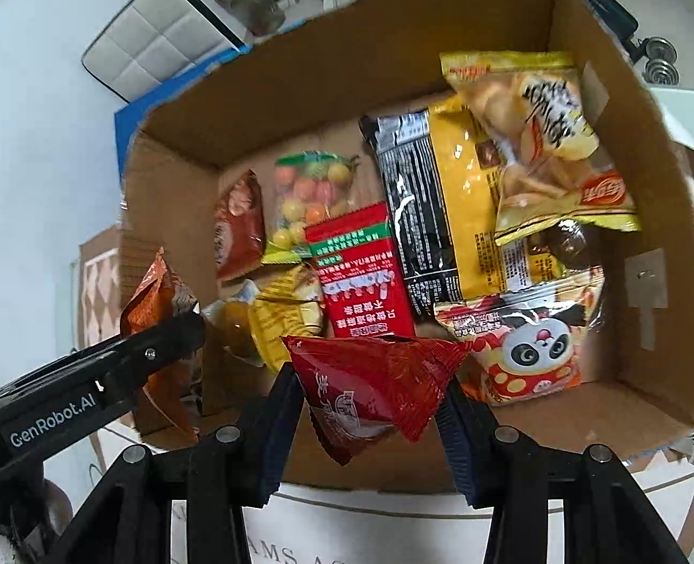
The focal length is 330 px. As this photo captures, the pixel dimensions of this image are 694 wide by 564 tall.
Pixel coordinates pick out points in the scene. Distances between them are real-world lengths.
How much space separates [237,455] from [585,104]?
246 millimetres

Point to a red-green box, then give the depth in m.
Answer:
[363, 275], 0.213 m

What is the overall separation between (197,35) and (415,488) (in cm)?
98.8

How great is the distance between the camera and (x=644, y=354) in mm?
124

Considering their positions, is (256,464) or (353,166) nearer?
(256,464)

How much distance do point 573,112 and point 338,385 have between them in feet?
0.489

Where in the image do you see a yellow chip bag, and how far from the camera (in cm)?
[540, 147], 12.7 cm

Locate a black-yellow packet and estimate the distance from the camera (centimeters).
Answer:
(439, 211), 18.5 centimeters

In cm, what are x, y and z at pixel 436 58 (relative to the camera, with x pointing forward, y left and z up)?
(19.0, -6.1, 16.1)

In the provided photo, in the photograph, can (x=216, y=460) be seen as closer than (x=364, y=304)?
Yes

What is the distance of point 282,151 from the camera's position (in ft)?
0.928

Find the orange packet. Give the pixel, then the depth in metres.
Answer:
(153, 298), 0.163 metres

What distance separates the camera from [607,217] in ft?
0.399

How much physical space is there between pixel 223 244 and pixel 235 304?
0.183ft

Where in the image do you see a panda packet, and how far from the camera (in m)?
[528,345], 0.137 m

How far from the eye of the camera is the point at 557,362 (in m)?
0.136

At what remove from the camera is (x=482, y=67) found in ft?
0.471

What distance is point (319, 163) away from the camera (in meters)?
0.240

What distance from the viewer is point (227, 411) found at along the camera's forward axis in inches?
10.50

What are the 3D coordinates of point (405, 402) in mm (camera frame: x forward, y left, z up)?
(85, -16, -33)

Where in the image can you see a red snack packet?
(372, 388)

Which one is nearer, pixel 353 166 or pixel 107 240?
pixel 353 166

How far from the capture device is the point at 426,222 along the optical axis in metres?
0.189
